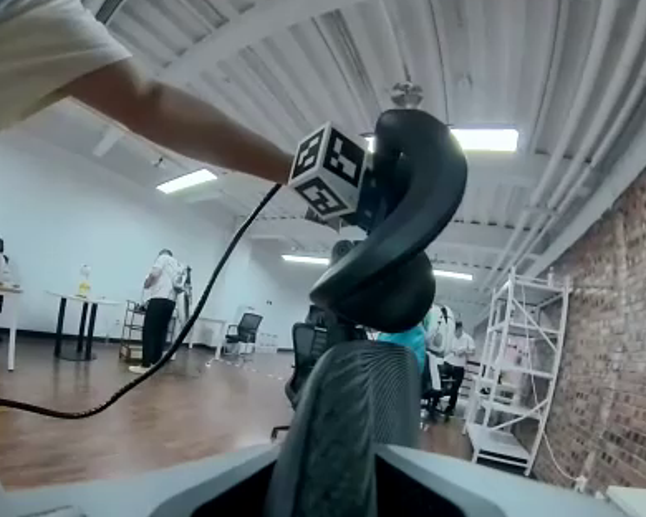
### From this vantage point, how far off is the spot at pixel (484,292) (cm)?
409.3

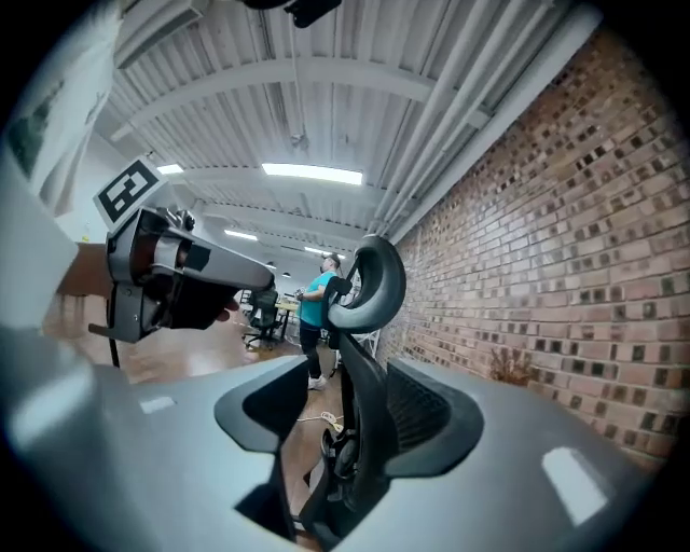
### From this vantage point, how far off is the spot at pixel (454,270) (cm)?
115.0

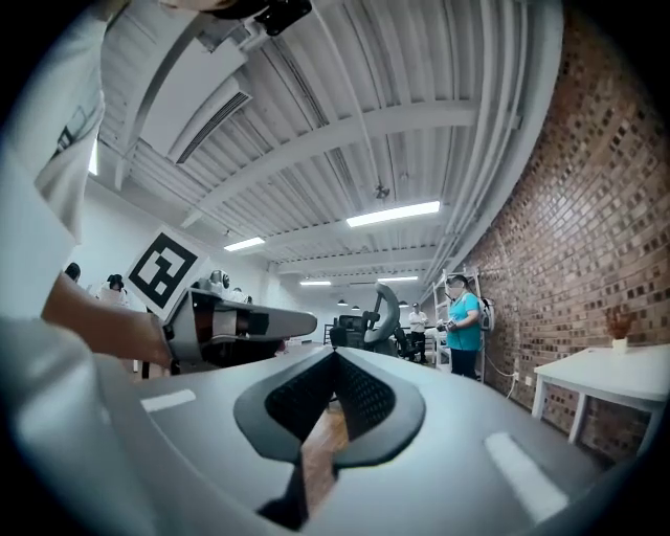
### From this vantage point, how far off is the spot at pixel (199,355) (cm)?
9.2

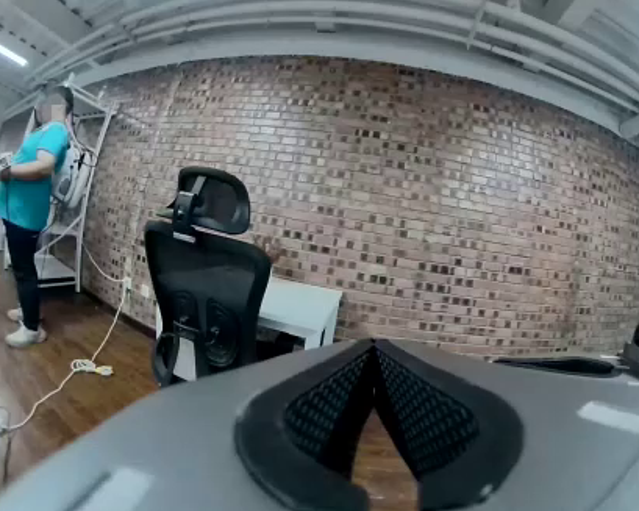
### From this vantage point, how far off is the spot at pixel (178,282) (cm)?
84.9

